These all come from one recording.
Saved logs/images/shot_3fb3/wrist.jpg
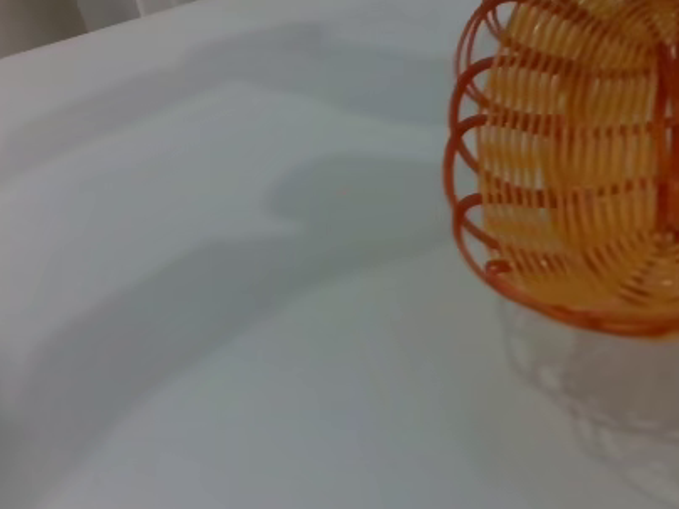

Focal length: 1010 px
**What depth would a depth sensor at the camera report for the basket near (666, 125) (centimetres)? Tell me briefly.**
Looks like 35.5 cm.

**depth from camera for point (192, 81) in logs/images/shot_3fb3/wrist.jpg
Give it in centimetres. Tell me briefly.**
62.9 cm, roughly.

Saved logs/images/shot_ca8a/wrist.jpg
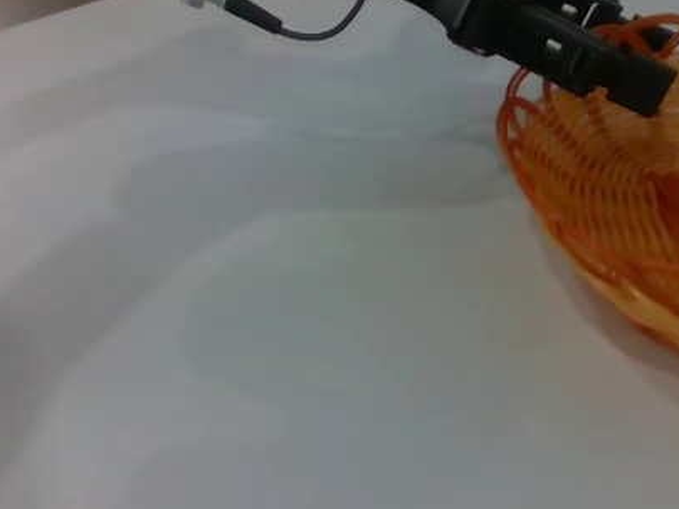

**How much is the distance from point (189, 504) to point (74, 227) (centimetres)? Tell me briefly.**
It's about 19.6 cm.

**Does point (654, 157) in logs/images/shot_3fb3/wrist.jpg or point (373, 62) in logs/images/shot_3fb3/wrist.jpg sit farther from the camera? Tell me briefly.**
It's point (373, 62) in logs/images/shot_3fb3/wrist.jpg.

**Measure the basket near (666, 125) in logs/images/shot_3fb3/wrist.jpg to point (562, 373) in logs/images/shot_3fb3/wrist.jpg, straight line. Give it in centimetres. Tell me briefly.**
That's roughly 9.4 cm.

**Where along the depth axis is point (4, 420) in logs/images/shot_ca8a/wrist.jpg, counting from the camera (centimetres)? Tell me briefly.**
That's 36.1 cm.

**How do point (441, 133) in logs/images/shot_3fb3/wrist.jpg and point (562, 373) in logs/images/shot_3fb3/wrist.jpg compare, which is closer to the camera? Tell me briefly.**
point (562, 373) in logs/images/shot_3fb3/wrist.jpg

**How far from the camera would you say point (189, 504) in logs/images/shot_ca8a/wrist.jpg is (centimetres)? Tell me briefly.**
I'd say 30.8 cm.

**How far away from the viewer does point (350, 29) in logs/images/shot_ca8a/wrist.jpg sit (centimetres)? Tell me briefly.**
Maybe 59.4 cm.

